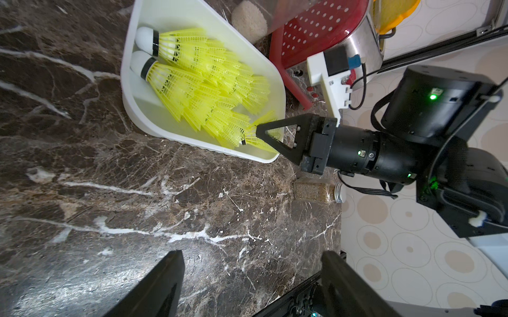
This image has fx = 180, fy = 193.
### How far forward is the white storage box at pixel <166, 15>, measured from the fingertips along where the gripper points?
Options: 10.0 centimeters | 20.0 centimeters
20.0 centimeters

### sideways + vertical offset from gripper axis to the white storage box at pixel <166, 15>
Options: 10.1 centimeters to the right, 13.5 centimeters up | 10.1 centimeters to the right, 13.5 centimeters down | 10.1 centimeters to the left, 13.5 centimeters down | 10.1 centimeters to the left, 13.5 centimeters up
10.1 centimeters to the left, 13.5 centimeters up

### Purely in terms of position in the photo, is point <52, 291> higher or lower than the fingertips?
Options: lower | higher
lower

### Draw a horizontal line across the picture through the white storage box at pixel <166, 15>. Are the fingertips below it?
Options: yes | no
yes

